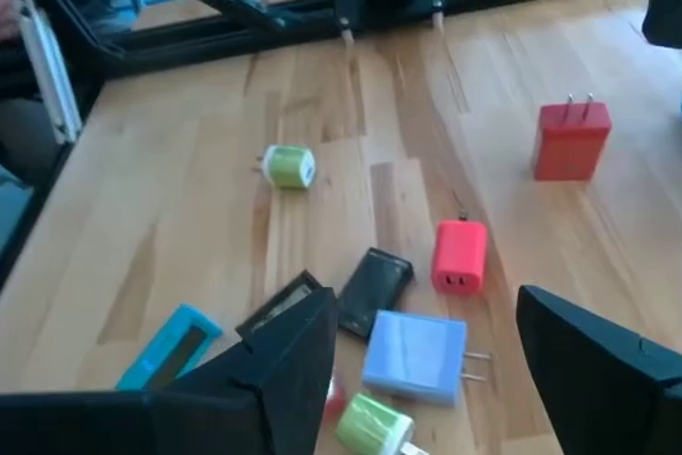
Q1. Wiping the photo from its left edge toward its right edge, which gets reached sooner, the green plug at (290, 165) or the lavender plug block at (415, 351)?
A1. the green plug

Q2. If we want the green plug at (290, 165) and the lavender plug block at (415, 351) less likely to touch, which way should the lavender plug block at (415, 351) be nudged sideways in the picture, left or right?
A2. right

